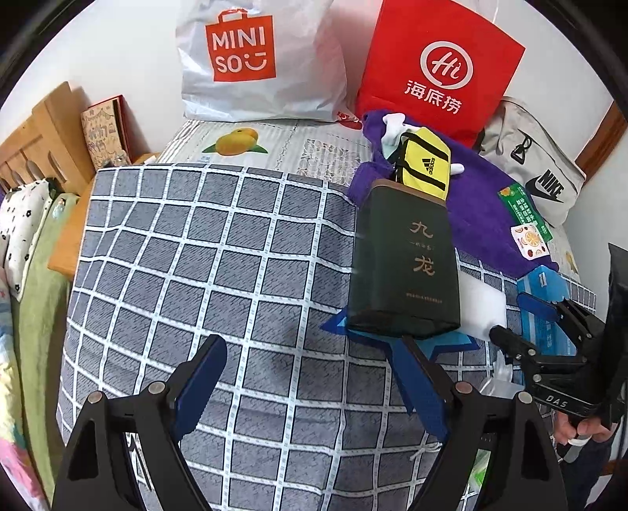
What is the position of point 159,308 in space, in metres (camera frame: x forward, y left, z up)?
(0.181, 0.132, -0.031)

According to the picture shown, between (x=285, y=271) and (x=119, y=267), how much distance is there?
0.17 m

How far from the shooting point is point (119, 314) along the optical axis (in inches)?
6.60

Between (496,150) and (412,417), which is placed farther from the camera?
(496,150)

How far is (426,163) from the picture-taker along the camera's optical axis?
0.811ft

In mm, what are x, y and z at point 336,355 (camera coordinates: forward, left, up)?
(185, -21, -66)

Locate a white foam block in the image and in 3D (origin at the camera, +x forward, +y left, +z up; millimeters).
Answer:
(481, 305), at (188, -165, -31)

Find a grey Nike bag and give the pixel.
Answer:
(538, 169)

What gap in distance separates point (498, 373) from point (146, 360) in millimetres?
349

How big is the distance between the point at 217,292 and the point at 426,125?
0.40 meters

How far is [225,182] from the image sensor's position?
22.4cm

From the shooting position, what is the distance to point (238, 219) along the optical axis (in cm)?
22.0

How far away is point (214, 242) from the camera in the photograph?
0.696 feet

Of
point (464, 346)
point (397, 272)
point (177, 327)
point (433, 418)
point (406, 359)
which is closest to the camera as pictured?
point (433, 418)

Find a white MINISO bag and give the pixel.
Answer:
[255, 59]

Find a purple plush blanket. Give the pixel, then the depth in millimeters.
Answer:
(483, 208), 289 millimeters

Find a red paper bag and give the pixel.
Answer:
(440, 71)

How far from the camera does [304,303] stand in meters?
0.19

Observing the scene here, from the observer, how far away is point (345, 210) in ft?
0.78

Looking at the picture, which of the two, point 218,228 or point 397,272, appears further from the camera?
point 218,228

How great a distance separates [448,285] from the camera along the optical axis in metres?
0.16

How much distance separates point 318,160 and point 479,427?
0.30 meters

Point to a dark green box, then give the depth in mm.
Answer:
[404, 271], 157 mm
